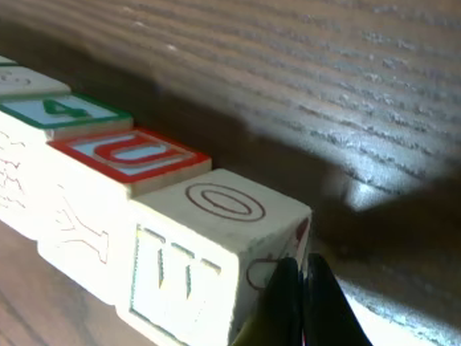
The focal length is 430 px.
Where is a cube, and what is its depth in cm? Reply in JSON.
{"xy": [208, 236], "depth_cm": 8.0}
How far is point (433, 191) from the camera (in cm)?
8.8
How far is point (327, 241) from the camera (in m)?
0.10
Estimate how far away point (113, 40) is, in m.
0.12
